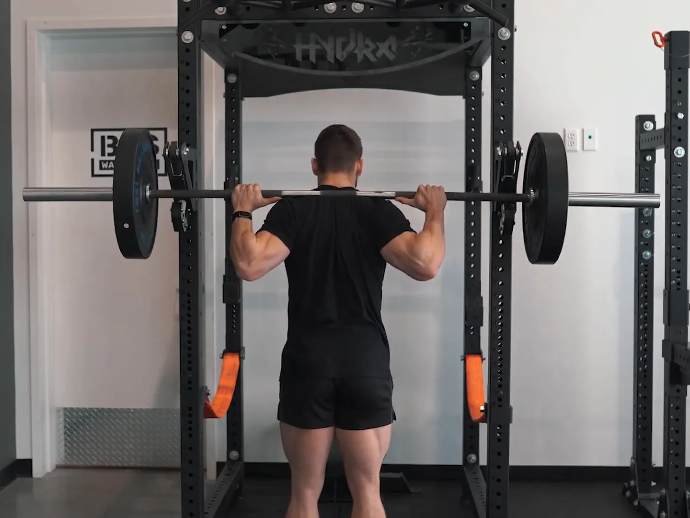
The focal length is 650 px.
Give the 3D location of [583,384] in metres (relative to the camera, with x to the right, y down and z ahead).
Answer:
(1.09, 0.58, 2.97)

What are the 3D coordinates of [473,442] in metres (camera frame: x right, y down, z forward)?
(0.54, 0.77, 2.71)

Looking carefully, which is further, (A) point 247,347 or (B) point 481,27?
(A) point 247,347

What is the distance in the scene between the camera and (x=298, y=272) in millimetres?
1828

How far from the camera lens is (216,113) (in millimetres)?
2938

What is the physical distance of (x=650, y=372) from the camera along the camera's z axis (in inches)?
106

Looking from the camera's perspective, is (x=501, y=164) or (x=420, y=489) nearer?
(x=501, y=164)

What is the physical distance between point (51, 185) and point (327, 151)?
184cm

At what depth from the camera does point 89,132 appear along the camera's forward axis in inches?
121

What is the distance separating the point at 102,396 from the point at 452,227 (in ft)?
6.08

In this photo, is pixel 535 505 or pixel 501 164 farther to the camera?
pixel 535 505

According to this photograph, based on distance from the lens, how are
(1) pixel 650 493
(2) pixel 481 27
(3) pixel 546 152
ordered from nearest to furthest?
(3) pixel 546 152 → (2) pixel 481 27 → (1) pixel 650 493

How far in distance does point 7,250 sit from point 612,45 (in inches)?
114

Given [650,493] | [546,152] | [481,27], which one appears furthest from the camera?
[650,493]

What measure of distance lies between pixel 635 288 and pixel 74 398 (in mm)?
2621

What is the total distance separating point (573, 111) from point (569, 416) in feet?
4.56

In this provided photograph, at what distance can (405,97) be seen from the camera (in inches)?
116

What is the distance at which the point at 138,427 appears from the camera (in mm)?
3140

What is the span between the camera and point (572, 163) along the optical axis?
292cm

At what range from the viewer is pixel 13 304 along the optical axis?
3.01m

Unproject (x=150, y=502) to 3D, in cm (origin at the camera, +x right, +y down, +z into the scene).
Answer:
(-84, 105, 278)

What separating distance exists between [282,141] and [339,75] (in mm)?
954

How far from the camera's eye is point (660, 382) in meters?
2.93
